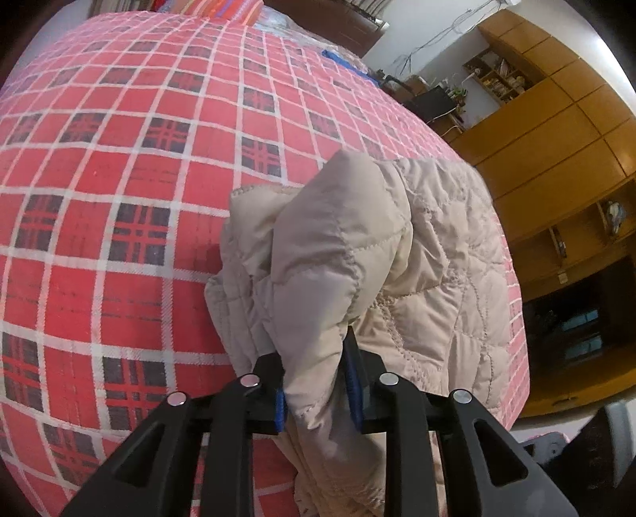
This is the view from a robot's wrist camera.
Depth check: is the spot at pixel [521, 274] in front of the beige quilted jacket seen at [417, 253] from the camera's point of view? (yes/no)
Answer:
No.
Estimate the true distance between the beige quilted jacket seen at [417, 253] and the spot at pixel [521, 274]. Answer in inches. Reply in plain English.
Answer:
The distance separating the beige quilted jacket seen at [417, 253] and the spot at pixel [521, 274] is roughly 83.3 inches.
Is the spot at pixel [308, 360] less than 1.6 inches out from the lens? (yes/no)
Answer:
No.
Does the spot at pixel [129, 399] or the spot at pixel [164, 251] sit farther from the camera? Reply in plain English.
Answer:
Between the spot at pixel [129, 399] and the spot at pixel [164, 251], the more distant from the lens is the spot at pixel [164, 251].
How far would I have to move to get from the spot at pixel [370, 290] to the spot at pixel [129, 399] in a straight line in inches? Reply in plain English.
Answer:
The spot at pixel [370, 290] and the spot at pixel [129, 399] are 5.7 inches apart.
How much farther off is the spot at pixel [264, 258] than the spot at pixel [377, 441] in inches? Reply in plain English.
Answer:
Seen from the camera, the spot at pixel [264, 258] lies further off than the spot at pixel [377, 441] by about 1.3 inches.
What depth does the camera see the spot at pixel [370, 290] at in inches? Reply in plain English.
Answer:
The range from the camera to the spot at pixel [370, 290] is 3.9 inches.
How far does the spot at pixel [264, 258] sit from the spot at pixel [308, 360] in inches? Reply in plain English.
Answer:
The 3D distance between the spot at pixel [308, 360] and the spot at pixel [264, 258] comes to 2.1 inches.
